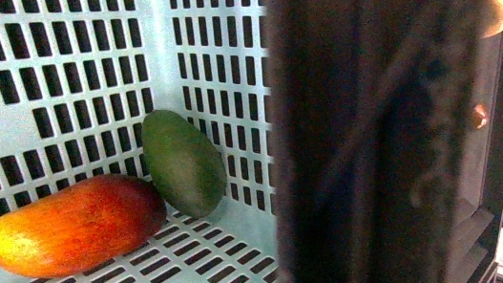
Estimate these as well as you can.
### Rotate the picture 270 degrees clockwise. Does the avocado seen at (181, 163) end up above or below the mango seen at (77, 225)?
Above

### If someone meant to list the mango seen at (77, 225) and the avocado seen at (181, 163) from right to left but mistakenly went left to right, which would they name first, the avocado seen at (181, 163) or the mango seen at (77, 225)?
The mango

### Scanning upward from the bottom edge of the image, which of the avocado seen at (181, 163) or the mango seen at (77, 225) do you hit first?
The mango

